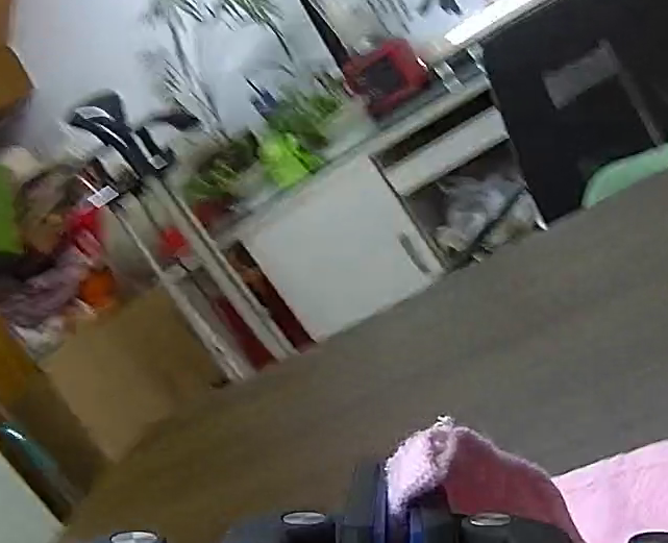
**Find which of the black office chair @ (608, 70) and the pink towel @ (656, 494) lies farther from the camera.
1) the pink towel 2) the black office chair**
2)

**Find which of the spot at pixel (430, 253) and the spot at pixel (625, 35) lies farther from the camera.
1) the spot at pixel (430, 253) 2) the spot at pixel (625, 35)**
1)

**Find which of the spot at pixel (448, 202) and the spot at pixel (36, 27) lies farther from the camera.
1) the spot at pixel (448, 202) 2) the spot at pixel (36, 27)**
2)

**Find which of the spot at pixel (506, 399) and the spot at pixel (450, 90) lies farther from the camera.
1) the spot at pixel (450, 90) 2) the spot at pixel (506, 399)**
1)

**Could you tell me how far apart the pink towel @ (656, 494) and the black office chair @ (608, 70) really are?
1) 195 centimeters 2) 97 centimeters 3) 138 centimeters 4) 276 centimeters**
2)

